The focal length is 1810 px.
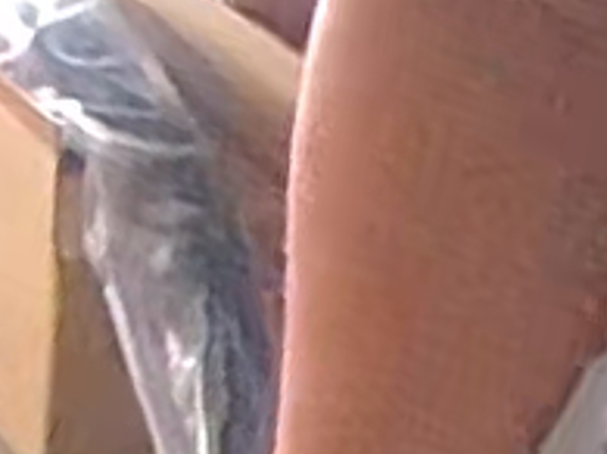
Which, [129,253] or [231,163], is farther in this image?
[231,163]

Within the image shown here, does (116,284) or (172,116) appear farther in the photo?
(172,116)

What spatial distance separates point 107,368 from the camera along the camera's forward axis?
1390 mm

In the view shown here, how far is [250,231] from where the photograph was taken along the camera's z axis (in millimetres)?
1294

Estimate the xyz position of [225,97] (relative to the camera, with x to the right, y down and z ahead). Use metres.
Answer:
(-0.060, -0.100, 1.400)

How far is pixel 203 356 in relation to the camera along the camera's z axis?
1181mm

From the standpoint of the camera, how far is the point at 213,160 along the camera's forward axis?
1.361 metres

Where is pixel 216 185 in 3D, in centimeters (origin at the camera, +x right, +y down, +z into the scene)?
(-6.4, -3.1, 133.5)

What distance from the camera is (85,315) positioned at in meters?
1.357

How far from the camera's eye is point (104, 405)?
1387mm

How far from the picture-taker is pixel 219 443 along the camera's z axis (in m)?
1.152

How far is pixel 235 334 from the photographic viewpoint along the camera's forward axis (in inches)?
47.31

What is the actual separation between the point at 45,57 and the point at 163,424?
15.25 inches

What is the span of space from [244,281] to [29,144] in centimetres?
29.1

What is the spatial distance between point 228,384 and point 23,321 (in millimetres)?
237

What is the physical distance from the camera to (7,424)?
1.307m

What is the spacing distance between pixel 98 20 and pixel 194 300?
344mm

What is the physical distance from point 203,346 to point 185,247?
0.286ft

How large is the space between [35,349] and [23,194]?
16.5 centimetres

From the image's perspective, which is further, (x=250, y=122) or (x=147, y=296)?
(x=250, y=122)

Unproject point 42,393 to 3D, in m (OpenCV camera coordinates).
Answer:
(-0.188, 0.119, 1.308)
